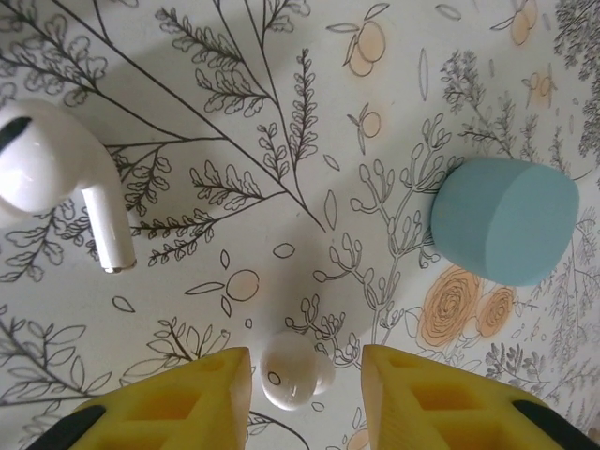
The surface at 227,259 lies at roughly 8.9 cm from the camera.
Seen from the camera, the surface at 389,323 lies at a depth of 13.1 cm.
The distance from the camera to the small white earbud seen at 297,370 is 9.8 cm.
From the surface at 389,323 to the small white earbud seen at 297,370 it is 4.7 cm.
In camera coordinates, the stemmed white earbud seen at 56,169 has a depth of 5.4 cm.
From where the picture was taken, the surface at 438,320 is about 14.9 cm away.
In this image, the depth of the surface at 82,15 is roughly 6.0 cm.
